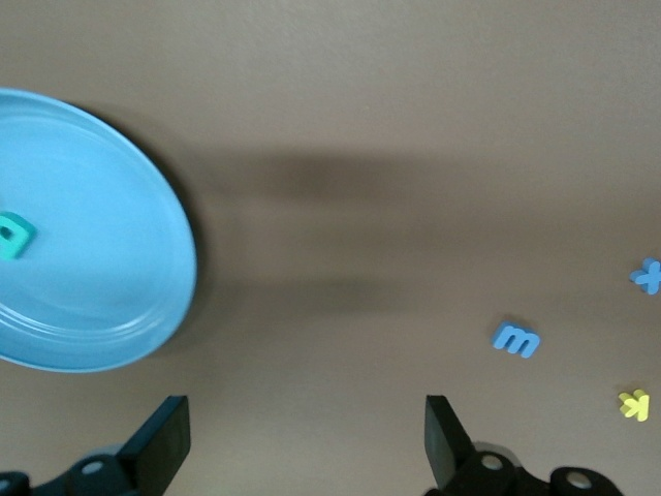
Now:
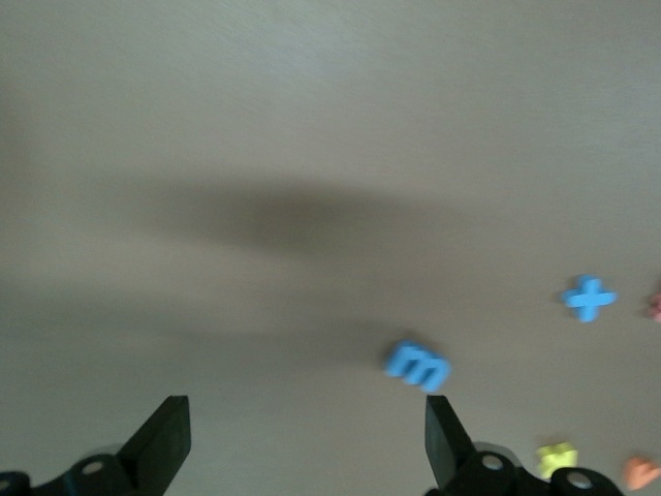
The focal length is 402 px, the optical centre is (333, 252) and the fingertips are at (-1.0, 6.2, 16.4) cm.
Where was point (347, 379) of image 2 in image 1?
[464, 353]
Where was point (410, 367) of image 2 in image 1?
[511, 341]
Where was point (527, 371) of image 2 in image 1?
[603, 335]
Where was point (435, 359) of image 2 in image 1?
[528, 333]
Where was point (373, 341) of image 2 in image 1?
[479, 321]
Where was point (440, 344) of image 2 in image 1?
[531, 321]
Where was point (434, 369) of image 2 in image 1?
[528, 341]
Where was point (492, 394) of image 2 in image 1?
[576, 355]
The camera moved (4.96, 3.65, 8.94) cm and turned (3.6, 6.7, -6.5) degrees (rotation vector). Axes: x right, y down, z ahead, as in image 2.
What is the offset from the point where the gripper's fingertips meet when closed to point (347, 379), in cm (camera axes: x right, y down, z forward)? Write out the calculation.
In image 1: (464, 353)
Lens distortion: small
Without the rotation = (464, 353) rotated by (-3.6, -6.7, 6.5) degrees = (402, 388)
Disparity in x = 402 - 347 = 55 px
Pixels from centre = 402 - 333 = 69 px
Depth = (focal length * move right - pixels from centre * move ahead) / disparity = (402 * 4.96 - 69 * 8.94) / 55 = (1993.92 - 616.86) / 55 = 1377.06 / 55 = 25.0 cm
Right of the camera = (x - centre x) * depth / focal length = (347 - 333) * 25.0 / 402 = 0.9 cm
Down from the camera = (y - centre y) * depth / focal length = (379 - 252) * 25.0 / 402 = 7.9 cm
Offset = (right, down, depth) - fingertips = (0.9, 7.9, 25.0) - (-1.0, 6.2, 16.4) = (1.9, 1.7, 8.6) cm
Would closing now pinch that exact spot? no
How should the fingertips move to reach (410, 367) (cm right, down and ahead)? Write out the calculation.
In image 1: (511, 341)
Lens distortion: small
Without the rotation = (511, 341) rotated by (-3.6, -6.7, 6.5) degrees = (448, 380)
Disparity in x = 448 - 410 = 38 px
Pixels from centre = 448 - 333 = 115 px
Depth = (focal length * move right - pixels from centre * move ahead) / disparity = (402 * 4.96 - 115 * 8.94) / 38 = (1993.92 - 1028.1) / 38 = 965.82 / 38 = 25.4 cm
Right of the camera = (x - centre x) * depth / focal length = (410 - 333) * 25.4 / 402 = 4.9 cm
Down from the camera = (y - centre y) * depth / focal length = (367 - 252) * 25.4 / 402 = 7.3 cm
Offset = (right, down, depth) - fingertips = (4.9, 7.3, 25.4) - (-1.0, 6.2, 16.4) = (5.9, 1.1, 9.0) cm
Would closing now pinch that exact spot? no
